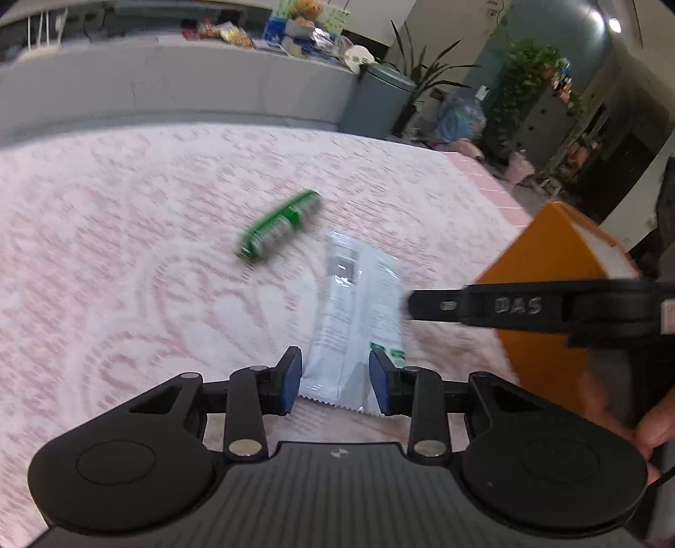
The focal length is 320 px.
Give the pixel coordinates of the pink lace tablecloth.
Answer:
[126,252]

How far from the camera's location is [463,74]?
1.759 m

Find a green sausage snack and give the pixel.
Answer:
[279,229]

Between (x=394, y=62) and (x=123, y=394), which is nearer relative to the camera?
(x=123, y=394)

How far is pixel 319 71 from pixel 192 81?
1.825 feet

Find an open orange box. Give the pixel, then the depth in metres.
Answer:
(544, 262), 0.213 metres

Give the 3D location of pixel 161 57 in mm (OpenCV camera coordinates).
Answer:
(-660, -845, 813)

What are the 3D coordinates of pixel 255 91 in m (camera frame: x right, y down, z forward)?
(-0.357, -0.825, 1.144)

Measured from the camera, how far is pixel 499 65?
1750 millimetres

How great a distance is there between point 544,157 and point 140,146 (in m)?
3.470

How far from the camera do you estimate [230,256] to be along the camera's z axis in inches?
7.87

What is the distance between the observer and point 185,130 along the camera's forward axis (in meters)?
0.274

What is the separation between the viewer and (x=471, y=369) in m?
0.221

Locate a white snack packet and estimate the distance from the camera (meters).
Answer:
(359,303), 0.215 meters

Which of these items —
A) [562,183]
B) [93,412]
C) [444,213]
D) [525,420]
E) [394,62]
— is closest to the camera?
[525,420]

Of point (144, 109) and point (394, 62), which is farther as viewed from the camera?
point (394, 62)

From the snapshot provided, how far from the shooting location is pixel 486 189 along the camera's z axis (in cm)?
51.5

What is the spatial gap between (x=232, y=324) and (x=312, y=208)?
4.88 inches

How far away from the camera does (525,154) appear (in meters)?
2.344

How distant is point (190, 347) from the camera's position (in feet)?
0.499

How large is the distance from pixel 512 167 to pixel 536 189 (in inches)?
28.60
